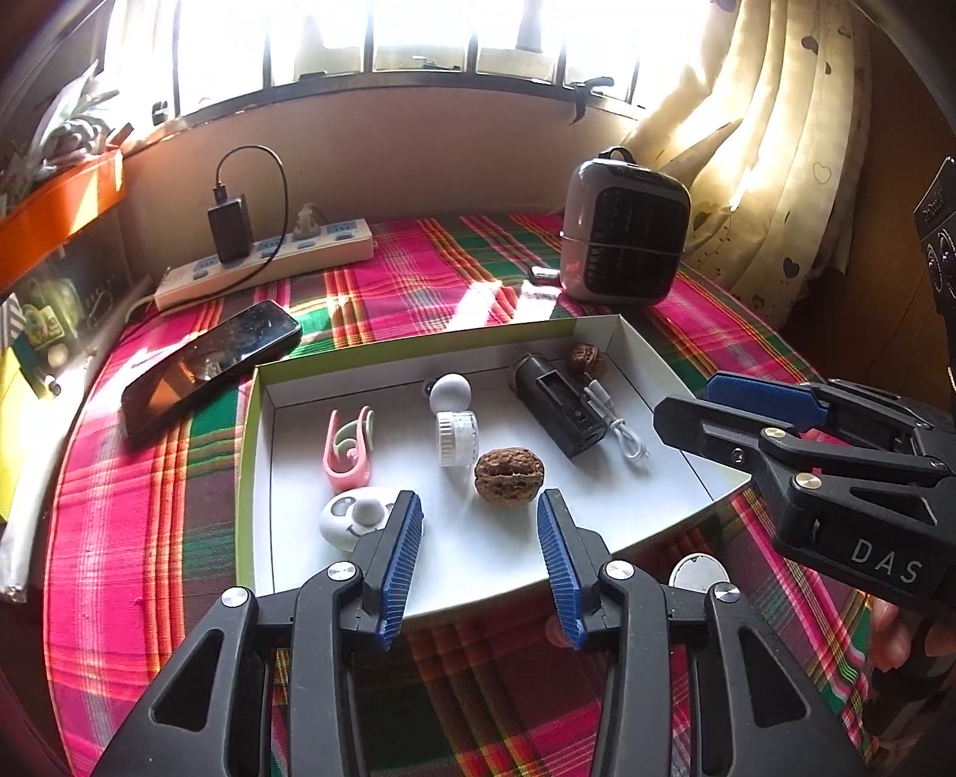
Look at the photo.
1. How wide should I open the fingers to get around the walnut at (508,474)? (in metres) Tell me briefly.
From the image, the width of the walnut at (508,474) is estimated at 0.032 metres.
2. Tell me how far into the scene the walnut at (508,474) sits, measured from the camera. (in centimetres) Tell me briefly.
The z-distance from the camera to the walnut at (508,474) is 16.1 centimetres.
